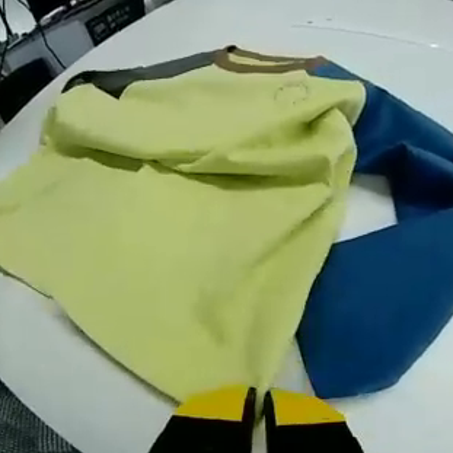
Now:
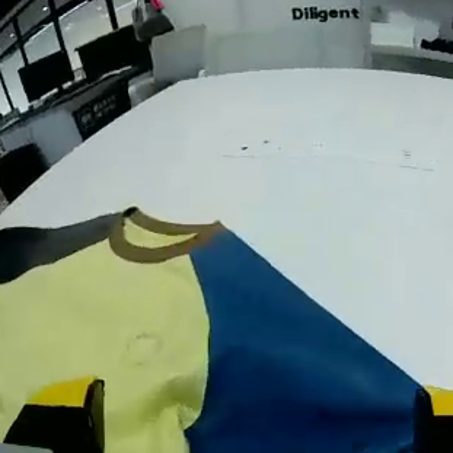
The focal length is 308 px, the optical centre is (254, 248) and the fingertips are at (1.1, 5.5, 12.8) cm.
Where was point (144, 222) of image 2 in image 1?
[247, 54]
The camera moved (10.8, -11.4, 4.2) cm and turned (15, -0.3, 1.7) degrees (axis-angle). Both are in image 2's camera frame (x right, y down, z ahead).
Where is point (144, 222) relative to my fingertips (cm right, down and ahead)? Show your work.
Same point in image 1: (247, 54)
Lens distortion: large, but it mostly cancels out here
With the camera's turn undone = (247, 54) rotated by (-15, 0.3, -1.7) degrees = (245, 153)
Disparity in x = 245 - 144 = 101 px
Pixels from centre = 245 - 254 = -9 px
Depth = (focal length * move right - pixels from centre * move ahead) / disparity = (308 * 10.8 - (-9) * 4.2) / 101 = (3326.4 - (-37.8)) / 101 = 3364.2 / 101 = 33.3 cm
Right of the camera ~ -12.4 cm
Down from the camera ~ -3.1 cm
Offset = (right, down, depth) - fingertips = (-12.4, -3.1, 33.3) - (1.1, 5.5, 12.8) = (-13.5, -8.6, 20.5) cm
Would closing now pinch that exact spot? no
